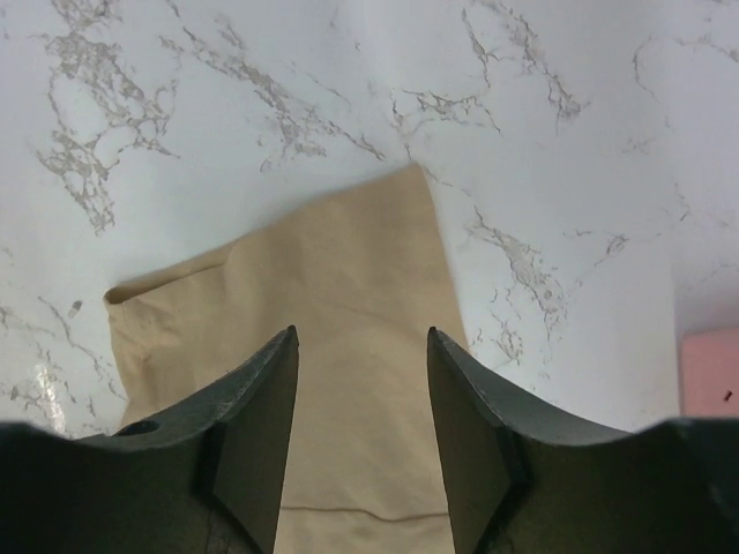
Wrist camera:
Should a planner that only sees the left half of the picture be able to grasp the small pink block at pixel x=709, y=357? no
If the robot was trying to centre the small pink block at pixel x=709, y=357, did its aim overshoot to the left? yes
